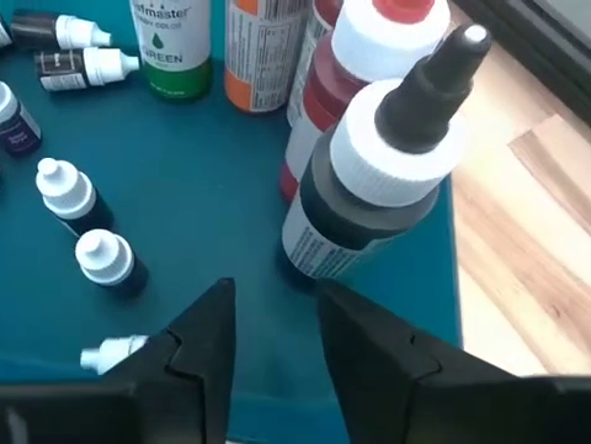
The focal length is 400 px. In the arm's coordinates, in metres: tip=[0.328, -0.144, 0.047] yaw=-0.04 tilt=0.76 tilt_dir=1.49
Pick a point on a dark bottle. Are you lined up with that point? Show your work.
Dark bottle: at (373, 185)
Going straight down, the gripper lands at: (257, 328)
Offset right in the image: about 0.019 m
Offset up in the image: about 0.019 m
Image right, in the arm's axes = (cos(yaw), sin(yaw)) = (cos(-0.04), sin(-0.04)) = (0.999, -0.040)
Image up, in the arm's axes = (-sin(yaw), cos(yaw)) = (0.040, 0.999)
Move = offset right * image right + offset up * image up = 0.019 * (0.999, -0.040) + 0.019 * (0.040, 0.999) = (0.020, 0.018) m
Target = tip + move = (0.328, -0.144) + (0.020, 0.018) = (0.348, -0.126) m
Distance to move = sqrt(0.020^2 + 0.018^2) = 0.027 m
Lined up (within 0.02 m)? 0.027 >= 0.02, so no
